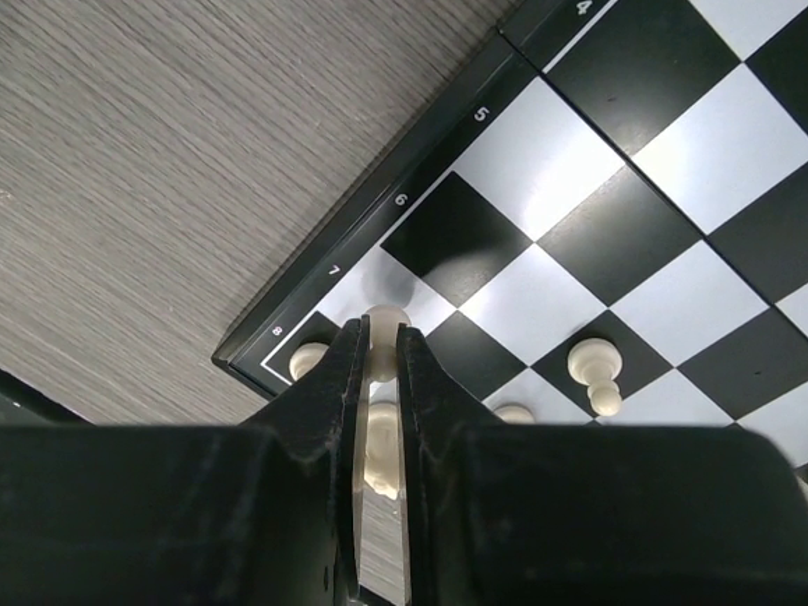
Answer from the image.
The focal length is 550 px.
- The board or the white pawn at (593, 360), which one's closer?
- the board
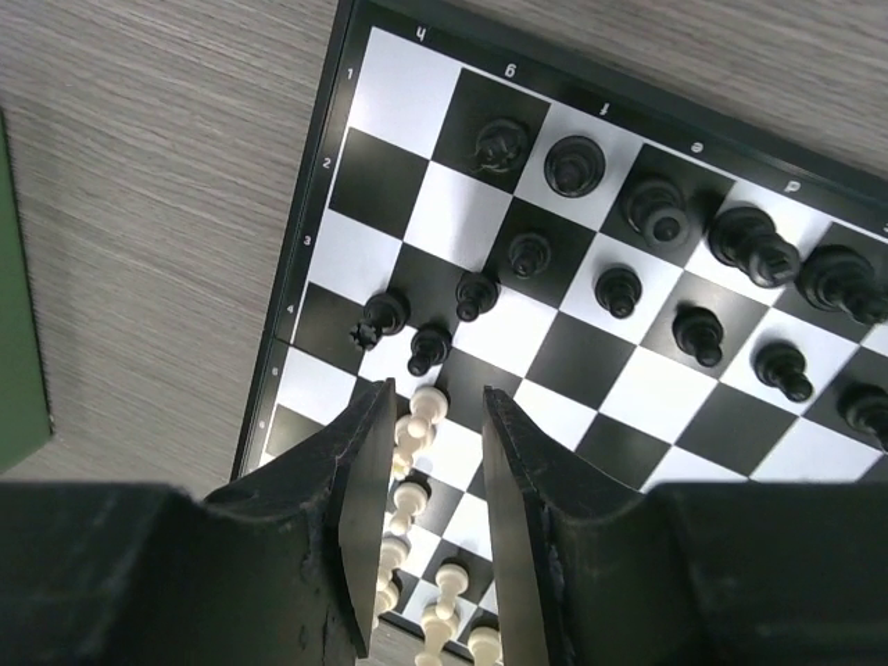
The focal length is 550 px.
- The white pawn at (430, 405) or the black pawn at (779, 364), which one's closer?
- the black pawn
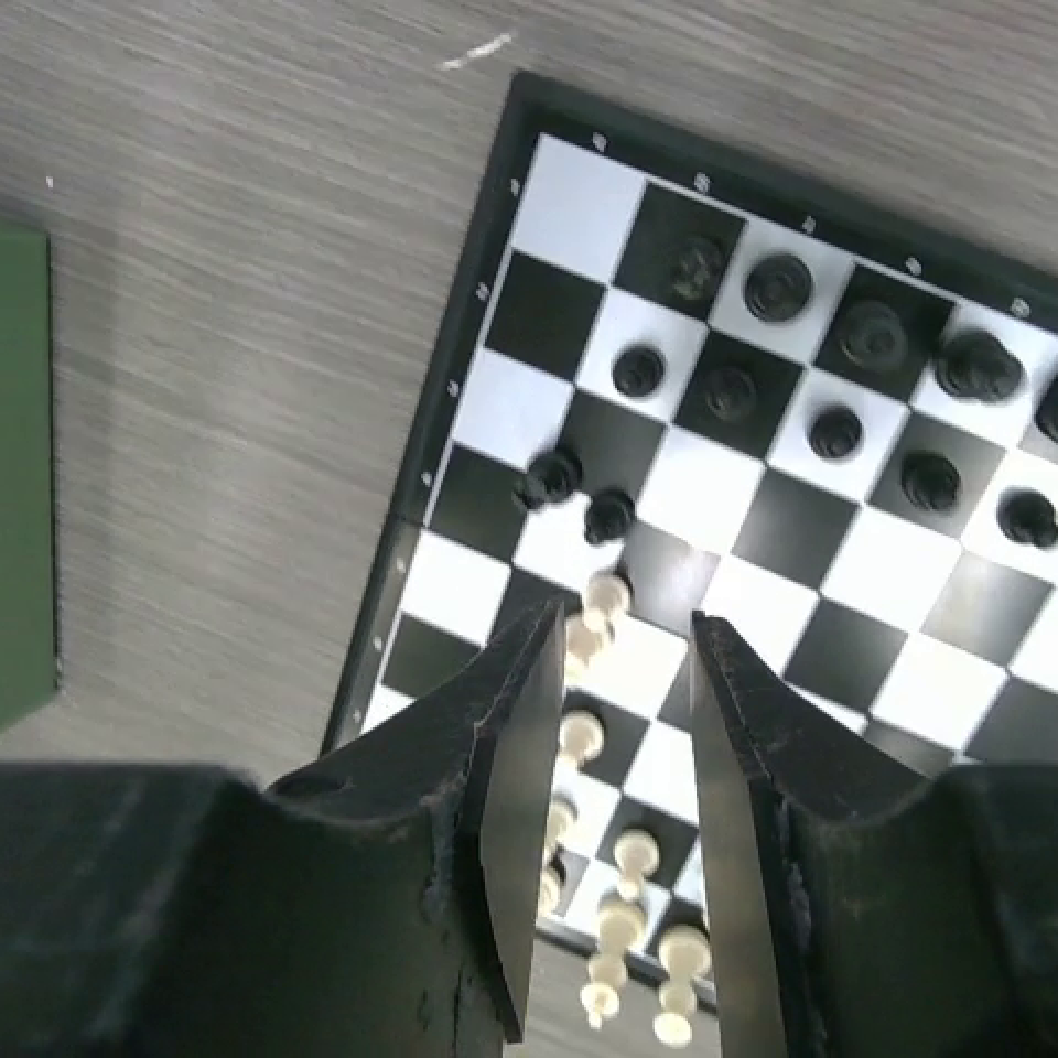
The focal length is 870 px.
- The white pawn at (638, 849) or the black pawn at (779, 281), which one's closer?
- the black pawn
